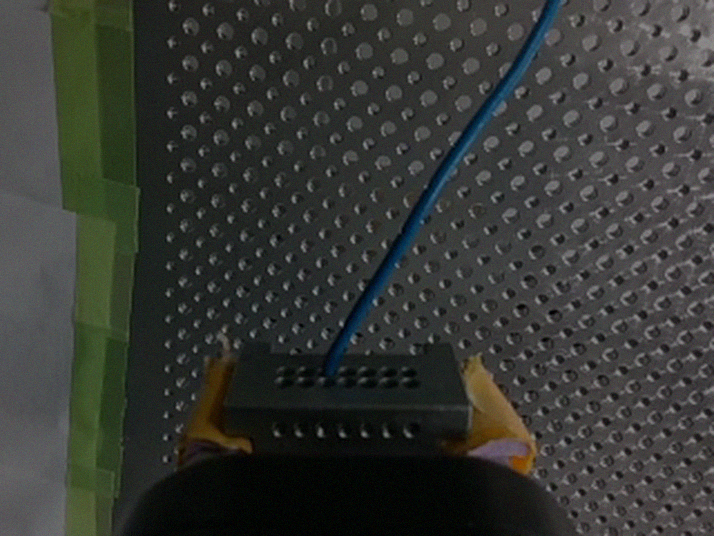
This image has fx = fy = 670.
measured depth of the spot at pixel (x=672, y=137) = 38.1 cm
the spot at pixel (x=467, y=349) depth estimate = 44.5 cm
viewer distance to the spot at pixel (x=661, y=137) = 38.1 cm
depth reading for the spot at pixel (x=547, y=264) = 41.5 cm
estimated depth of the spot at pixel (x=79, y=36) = 39.5 cm
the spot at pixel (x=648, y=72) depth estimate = 37.1 cm
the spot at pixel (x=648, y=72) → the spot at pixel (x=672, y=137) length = 3.9 cm
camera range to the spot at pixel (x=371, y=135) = 39.8 cm
